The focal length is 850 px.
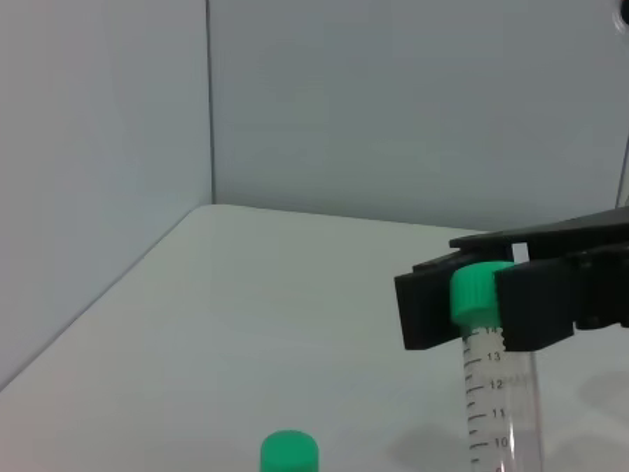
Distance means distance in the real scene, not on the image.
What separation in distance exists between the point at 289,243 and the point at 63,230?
0.224m

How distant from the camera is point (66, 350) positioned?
56.0 centimetres

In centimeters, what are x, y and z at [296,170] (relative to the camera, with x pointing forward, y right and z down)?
(79.7, -1.7, -6.1)

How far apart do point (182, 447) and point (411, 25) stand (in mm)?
416

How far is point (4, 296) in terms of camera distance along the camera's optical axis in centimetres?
51.4

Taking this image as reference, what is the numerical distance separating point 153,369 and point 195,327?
0.197 ft

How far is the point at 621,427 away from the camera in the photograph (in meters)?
0.511

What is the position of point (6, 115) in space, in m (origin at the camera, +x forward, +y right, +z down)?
(0.490, -0.175, -0.068)

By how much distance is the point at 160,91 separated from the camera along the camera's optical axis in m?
0.691

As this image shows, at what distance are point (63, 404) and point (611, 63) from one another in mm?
503

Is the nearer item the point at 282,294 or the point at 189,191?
the point at 282,294

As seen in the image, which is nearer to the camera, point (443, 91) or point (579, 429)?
point (579, 429)

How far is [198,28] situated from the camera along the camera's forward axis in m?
0.746

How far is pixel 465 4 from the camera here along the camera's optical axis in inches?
27.90

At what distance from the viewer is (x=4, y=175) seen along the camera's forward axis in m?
0.497

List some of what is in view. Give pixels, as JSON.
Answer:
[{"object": "test tube", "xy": [500, 454]}]

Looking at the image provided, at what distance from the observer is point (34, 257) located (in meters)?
0.541

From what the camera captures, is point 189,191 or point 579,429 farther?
point 189,191
